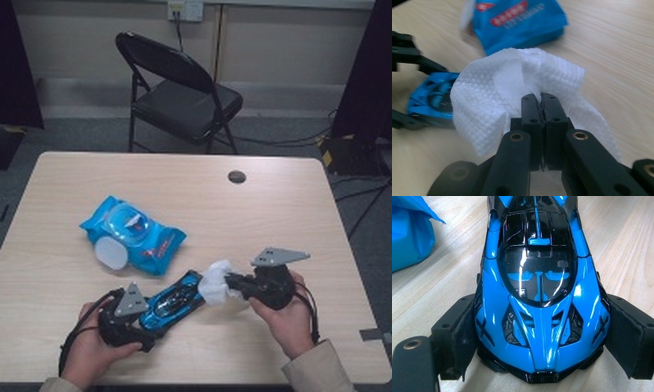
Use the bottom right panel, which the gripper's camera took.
distance camera the surface at (397, 216)
Answer: Its depth is about 106 mm.
i need the depth for the blue toy car at (541, 285)
Answer: I'd estimate 82 mm.
need distance the surface at (553, 262) to the blue toy car at (541, 285)
Answer: Around 13 mm.
From the camera, how far is the surface at (539, 233)?
Answer: I'd estimate 89 mm.
